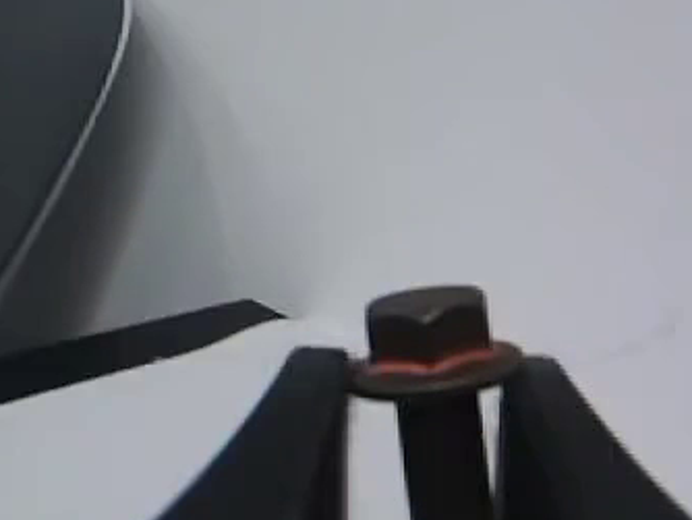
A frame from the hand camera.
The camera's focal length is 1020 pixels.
Can you tell how far the spot at <367, 224> is from the camera? [cm] Answer: About 81.3 cm from the camera.
Estimate the camera's range to the spot at <562, 415>. [cm] Answer: 10.0 cm, roughly.
Is the spot at <666, 42> or is the spot at <235, 326> the farther one from the camera? Answer: My answer is the spot at <235, 326>.
Which sits further from the lens, the spot at <599, 191> or the spot at <291, 183>? Answer: The spot at <291, 183> lies farther out.
